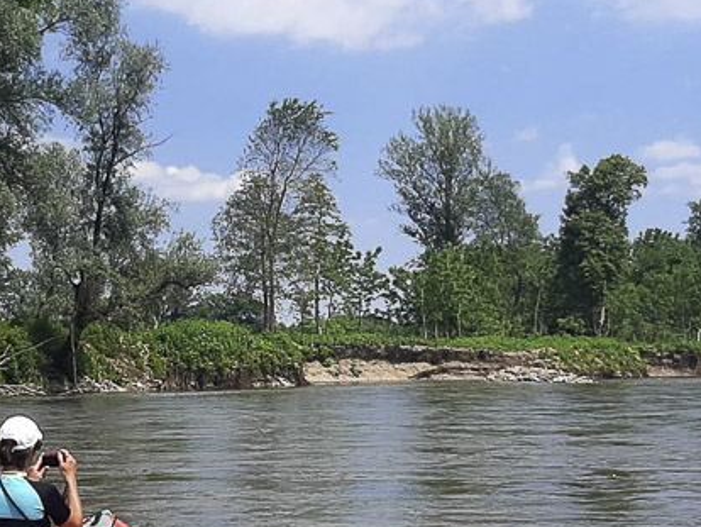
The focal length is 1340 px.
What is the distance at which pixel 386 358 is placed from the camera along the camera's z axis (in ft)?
171

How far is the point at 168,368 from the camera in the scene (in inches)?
1651

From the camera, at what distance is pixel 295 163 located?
61.6 meters

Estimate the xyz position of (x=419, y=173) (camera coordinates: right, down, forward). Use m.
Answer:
(3.78, -4.95, 74.21)

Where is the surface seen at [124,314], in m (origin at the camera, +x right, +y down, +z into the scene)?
(-6.32, 1.42, 37.56)

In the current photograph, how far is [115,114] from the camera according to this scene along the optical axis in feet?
128

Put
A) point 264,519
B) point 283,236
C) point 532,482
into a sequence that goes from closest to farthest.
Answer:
point 264,519, point 532,482, point 283,236

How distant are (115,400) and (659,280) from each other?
43.4m

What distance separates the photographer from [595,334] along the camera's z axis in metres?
66.4

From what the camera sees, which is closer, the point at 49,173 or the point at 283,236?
the point at 49,173

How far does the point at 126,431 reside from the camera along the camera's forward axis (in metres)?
22.6

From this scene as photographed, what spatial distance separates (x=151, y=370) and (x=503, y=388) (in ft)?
38.9

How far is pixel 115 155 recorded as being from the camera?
3908 centimetres

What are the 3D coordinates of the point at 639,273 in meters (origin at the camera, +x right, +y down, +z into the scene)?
(15.94, 0.57, 74.35)

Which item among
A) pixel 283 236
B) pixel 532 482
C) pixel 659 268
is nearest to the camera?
pixel 532 482

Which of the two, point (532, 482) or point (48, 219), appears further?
point (48, 219)

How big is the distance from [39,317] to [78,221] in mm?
3052

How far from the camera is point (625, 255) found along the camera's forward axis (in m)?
66.2

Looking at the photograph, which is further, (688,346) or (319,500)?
(688,346)

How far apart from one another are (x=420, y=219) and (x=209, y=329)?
3182 cm

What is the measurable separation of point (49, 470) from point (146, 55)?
32315 mm

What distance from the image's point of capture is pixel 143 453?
18.1m

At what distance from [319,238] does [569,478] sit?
4746 cm
